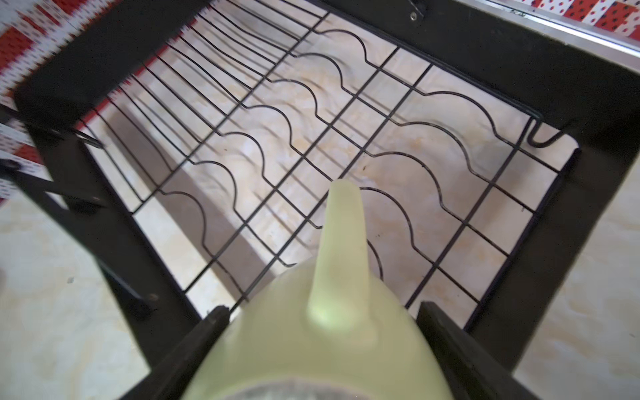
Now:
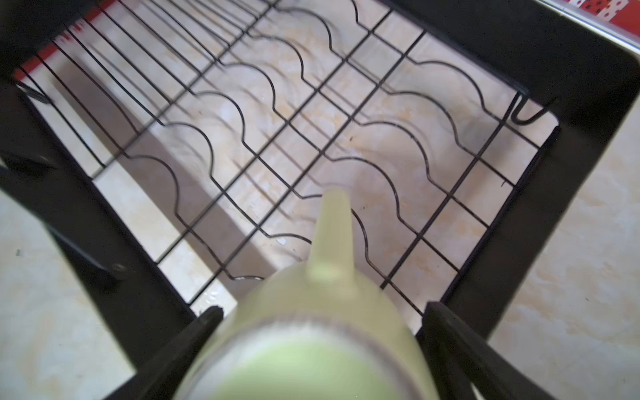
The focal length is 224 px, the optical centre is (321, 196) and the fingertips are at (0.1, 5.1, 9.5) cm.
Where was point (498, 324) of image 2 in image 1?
[523, 354]
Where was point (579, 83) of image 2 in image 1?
[595, 105]
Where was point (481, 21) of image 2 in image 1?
[486, 53]
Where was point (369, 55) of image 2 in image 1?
[379, 88]
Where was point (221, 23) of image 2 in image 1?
[244, 70]
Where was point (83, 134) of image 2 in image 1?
[126, 174]
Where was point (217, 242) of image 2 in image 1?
[239, 271]
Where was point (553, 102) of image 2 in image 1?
[569, 124]
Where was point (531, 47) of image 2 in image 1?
[539, 74]
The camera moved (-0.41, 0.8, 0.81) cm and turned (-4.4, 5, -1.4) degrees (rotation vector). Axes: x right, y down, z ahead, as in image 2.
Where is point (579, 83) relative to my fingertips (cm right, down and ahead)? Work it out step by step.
In image 1: (595, 105)
Lens distortion: small
With the camera's turn undone = (595, 105) rotated by (4.4, -5, 1.4) degrees = (560, 100)
Shift in x = 560 − 579 = -19 px
Pixels from centre = 560 − 321 = 239 px
Depth = (focal length × move right − pixels from centre × move ahead) / shift = (224 × (-0.41) − 239 × 0.81) / (-19) = (-91.84 − 193.59) / (-19) = -285.43 / (-19) = 15.0 cm
Right of the camera ≈ 17.3 cm
Down from the camera ≈ -7.2 cm
From the fingertips = (right, down, depth) − fingertips = (17.3, -7.2, 15.0) − (0.1, 5.1, 9.5) = (17.2, -12.3, 5.5) cm
Between the fingers? no
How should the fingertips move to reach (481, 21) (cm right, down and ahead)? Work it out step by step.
In image 1: (486, 53)
Lens distortion: small
With the camera's turn undone = (486, 53) rotated by (4.4, -5, 1.4) degrees = (469, 41)
Shift in y = 41 − 21 = 20 px
Pixels from centre = 41 − 196 = -155 px
Depth = (focal length × move down − pixels from centre × move ahead) / shift = (224 × 0.8 − (-155) × 0.81) / 20 = (179.2 − (-125.55)) / 20 = 304.75 / 20 = 15.2 cm
Right of the camera ≈ 10.8 cm
Down from the camera ≈ -11.1 cm
From the fingertips = (right, down, depth) − fingertips = (10.8, -11.1, 15.2) − (0.1, 5.1, 9.5) = (10.7, -16.2, 5.7) cm
Between the fingers? no
